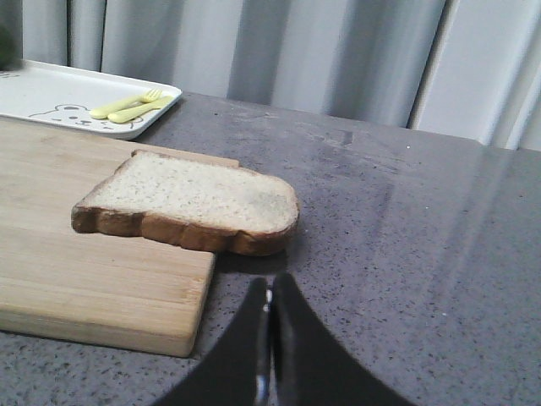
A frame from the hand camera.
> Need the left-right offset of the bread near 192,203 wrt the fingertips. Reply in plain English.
For the bread near 192,203: 2.2 inches to the left.
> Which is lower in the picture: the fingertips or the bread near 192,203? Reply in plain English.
In the picture, the fingertips appear lower than the bread near 192,203.
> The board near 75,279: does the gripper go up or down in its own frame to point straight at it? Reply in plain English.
In the tool frame, the vertical direction toward the board near 75,279 is down.
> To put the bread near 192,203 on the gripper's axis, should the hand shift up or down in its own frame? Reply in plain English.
In the gripper frame, pointing straight at the bread near 192,203 requires the gripper to move down.
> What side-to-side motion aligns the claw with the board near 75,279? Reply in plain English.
Close to 4.0 inches to the left.
